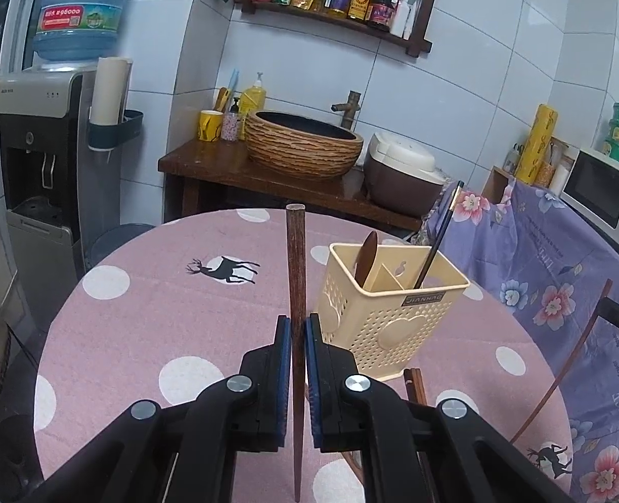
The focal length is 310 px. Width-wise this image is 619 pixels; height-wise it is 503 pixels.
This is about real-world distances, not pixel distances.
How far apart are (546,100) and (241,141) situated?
4.758 feet

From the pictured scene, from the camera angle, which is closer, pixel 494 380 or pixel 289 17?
pixel 494 380

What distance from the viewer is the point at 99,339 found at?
0.917 feet

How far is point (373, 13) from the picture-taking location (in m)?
0.840

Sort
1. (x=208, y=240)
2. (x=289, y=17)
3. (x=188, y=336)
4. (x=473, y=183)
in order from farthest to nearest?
(x=473, y=183) → (x=289, y=17) → (x=208, y=240) → (x=188, y=336)

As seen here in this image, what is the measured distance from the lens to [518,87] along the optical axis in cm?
103.0

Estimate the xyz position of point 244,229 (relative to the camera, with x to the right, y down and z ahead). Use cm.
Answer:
(-12.0, -4.1, 56.5)

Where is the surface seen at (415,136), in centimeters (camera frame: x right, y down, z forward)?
(44.9, -48.1, 118.9)

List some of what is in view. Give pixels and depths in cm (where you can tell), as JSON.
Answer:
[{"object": "brown wooden chopstick", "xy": [296, 259]}, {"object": "black chopstick", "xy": [442, 229], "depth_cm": 33.0}, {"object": "cream perforated utensil holder", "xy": [391, 315], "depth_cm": 26.2}, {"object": "wooden spoon", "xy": [368, 254], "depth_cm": 28.6}, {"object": "pink dotted round table", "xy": [176, 310], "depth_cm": 35.8}, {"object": "water dispenser", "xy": [44, 158]}]

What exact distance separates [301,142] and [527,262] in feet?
2.902

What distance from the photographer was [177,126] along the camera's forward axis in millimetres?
845

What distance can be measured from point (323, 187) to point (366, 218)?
0.156 metres

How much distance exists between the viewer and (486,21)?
2.909 feet

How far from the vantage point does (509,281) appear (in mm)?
962

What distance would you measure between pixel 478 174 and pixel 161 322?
1.416 meters

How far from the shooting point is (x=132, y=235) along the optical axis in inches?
33.83

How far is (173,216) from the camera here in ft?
3.270

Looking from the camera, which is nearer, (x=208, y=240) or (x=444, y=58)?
(x=208, y=240)
